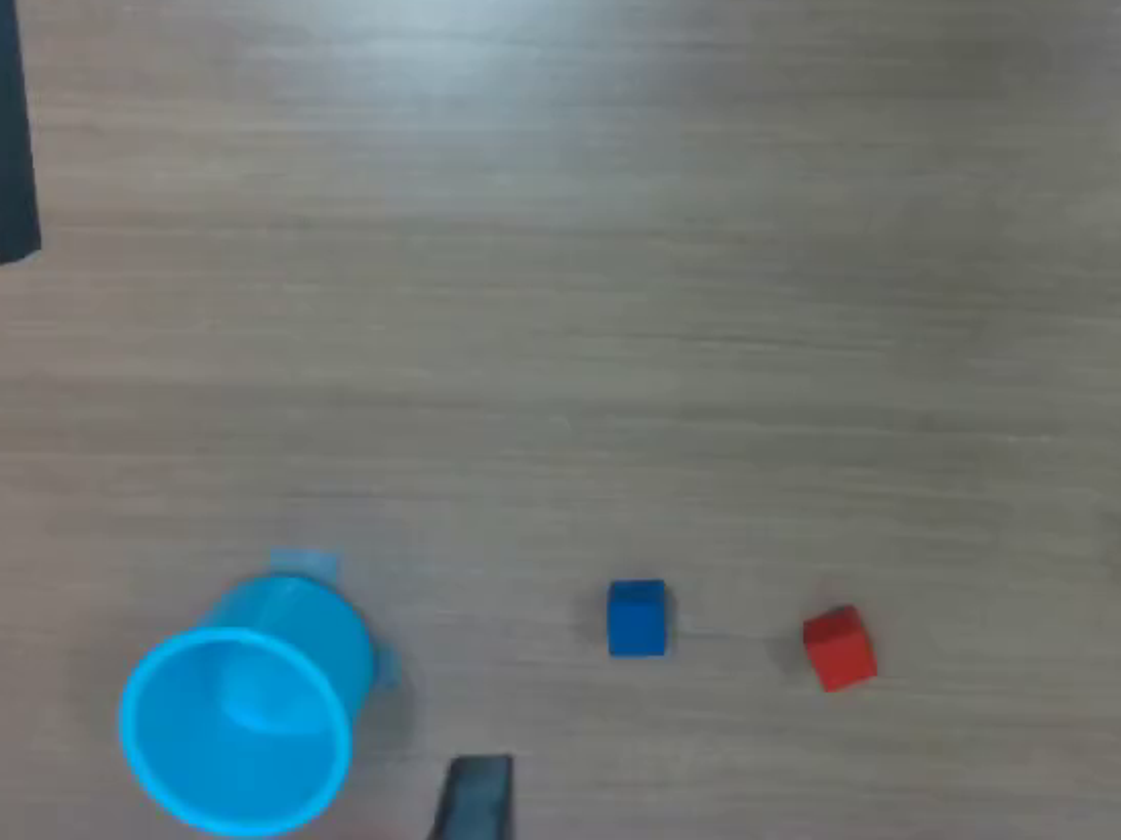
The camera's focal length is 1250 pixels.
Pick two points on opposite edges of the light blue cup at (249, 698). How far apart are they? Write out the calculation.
Real span ≈ 9.4 cm
Edges: (195, 628), (329, 801)
Span in the image = sqrt((329 - 195)^2 + (801 - 628)^2) = 219 px
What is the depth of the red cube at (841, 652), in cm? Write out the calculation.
Real span ≈ 3.3 cm
Edges: (826, 613), (852, 682)
Span in the image = sqrt((852 - 826)^2 + (682 - 613)^2) = 74 px
Distance from the camera = focal length * real span / span in the image = 1250 * 3.3 / 74 = 55.7 cm
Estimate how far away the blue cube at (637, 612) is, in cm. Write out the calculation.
Real span ≈ 3.4 cm
Edges: (637, 580), (637, 656)
Span in the image = 656 - 580 = 76 px
Distance from the camera = focal length * real span / span in the image = 1250 * 3.4 / 76 = 55.9 cm
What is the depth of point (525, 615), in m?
0.593
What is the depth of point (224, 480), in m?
0.585
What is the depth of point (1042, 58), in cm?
51.4
